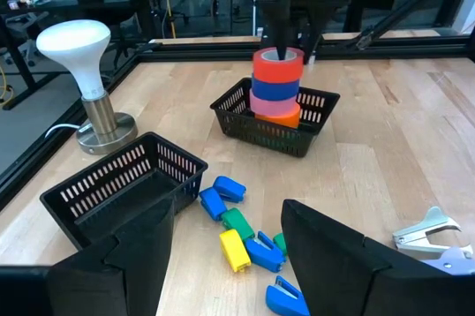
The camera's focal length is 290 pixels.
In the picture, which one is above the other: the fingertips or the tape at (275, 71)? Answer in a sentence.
The tape at (275, 71) appears above the fingertips in the picture.

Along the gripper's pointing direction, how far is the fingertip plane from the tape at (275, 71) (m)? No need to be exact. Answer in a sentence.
In the gripper's forward direction, the gap from the tips to the tape at (275, 71) measures 0.27m.

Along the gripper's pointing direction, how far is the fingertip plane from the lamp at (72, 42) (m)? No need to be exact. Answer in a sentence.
In the gripper's forward direction, the gap from the tips to the lamp at (72, 42) measures 0.29m.

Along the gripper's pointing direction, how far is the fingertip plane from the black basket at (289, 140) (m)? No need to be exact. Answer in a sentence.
In the gripper's forward direction, the gap from the tips to the black basket at (289, 140) measures 0.28m.

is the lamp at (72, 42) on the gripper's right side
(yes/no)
No

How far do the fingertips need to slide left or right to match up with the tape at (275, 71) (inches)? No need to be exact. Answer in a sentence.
Relative to the jaws, the side-to-side position of the tape at (275, 71) is 3in to the right.

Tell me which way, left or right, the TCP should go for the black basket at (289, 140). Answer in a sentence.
To line up with the black basket at (289, 140), the gripper must shift right.

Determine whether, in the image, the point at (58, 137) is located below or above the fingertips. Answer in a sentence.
The point at (58, 137) appears above the fingertips in the image.

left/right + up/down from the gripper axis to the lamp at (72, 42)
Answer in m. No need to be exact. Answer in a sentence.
The in-plane displacement from the gripper axis to the lamp at (72, 42) amounts to 0.17m to the left and 0.08m up.

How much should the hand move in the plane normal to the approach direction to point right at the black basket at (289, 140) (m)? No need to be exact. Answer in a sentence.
In the gripper's own frame, pointing the fingers straight at the black basket at (289, 140) calls for a shift of 0.11m to the right and 0.05m down.

